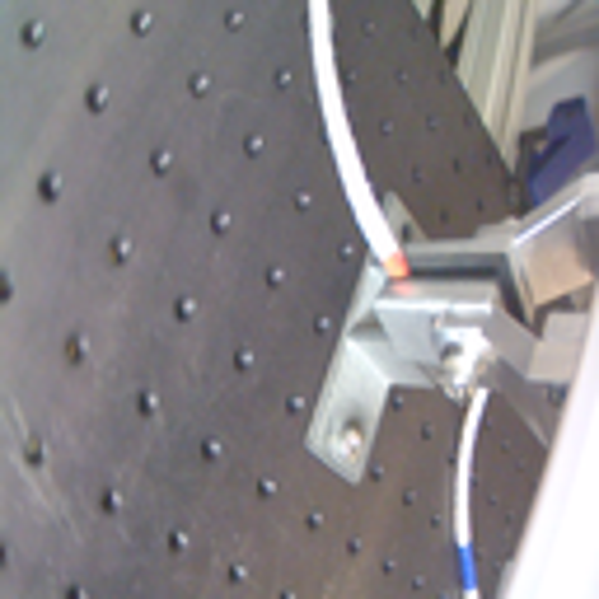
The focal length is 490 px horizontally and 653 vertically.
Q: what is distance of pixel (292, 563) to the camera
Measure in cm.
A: About 17 centimeters from the camera.
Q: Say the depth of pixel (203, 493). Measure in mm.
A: Maybe 151 millimeters.
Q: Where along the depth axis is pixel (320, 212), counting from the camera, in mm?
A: It's 183 millimeters away.
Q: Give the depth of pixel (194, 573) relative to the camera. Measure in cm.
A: Depth: 15 centimeters.
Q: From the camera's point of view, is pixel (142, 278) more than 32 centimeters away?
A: no
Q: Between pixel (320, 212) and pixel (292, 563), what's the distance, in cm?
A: 10 centimeters
